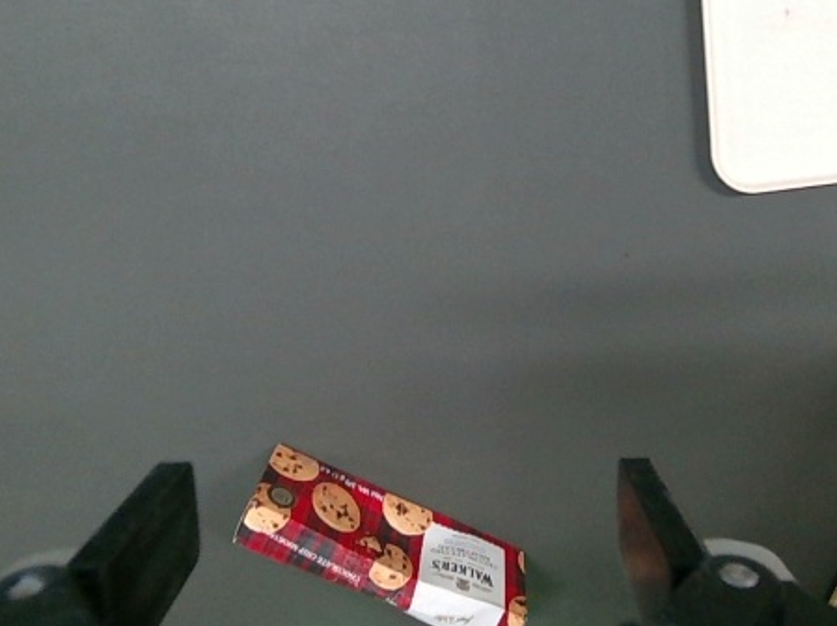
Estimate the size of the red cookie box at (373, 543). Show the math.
True size: about 23.3 cm
Edge pixels: (255, 491), (526, 611)
Size in the image = sqrt((526 - 255)^2 + (611 - 491)^2) = 296 px
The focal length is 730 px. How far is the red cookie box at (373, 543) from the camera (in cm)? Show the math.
Distance from the camera = focal length * true size / size in the image = 730 * 23.3 / 296 = 57.5 cm
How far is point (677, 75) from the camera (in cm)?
56.7
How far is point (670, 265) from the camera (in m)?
0.595
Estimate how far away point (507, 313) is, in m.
0.603
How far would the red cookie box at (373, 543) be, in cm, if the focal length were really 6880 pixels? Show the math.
Distance from the camera = focal length * true size / size in the image = 6880 * 23.3 / 296 = 541.6 cm
